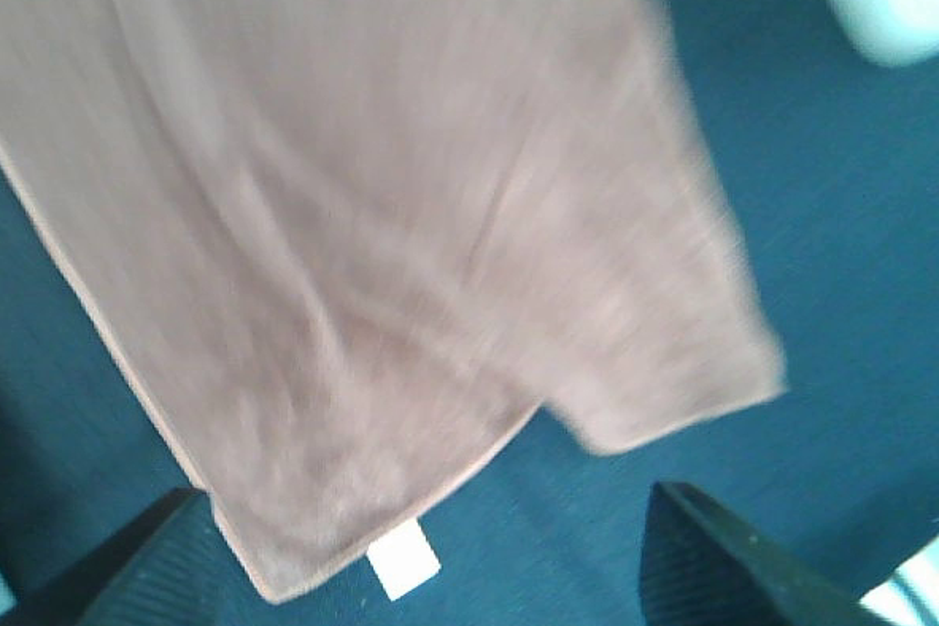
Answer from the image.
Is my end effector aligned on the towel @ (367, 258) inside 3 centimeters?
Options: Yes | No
No
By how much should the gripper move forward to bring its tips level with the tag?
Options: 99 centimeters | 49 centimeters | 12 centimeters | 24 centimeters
24 centimeters
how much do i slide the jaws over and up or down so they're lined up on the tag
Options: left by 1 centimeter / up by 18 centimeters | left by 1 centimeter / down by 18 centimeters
left by 1 centimeter / down by 18 centimeters
